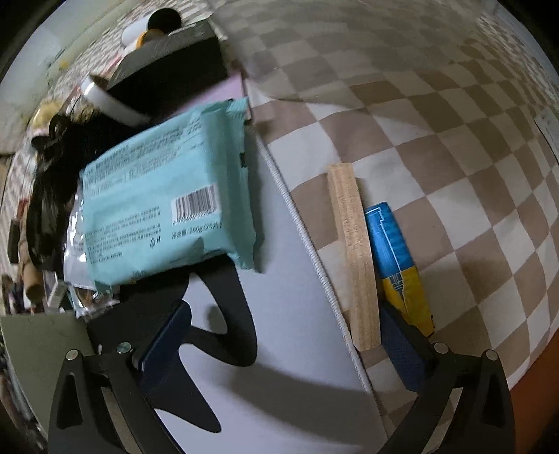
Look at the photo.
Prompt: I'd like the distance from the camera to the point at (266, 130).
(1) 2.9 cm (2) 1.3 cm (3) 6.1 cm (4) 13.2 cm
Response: 4

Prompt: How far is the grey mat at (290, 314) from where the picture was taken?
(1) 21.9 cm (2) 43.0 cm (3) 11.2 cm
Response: 3

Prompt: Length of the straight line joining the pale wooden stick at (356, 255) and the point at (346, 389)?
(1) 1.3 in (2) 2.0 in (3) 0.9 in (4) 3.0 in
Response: 4

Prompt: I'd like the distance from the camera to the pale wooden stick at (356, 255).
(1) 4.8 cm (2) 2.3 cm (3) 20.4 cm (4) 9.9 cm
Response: 4

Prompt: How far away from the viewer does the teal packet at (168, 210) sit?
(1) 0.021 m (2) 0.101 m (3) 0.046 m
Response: 2

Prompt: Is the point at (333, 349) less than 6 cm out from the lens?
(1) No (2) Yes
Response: 1

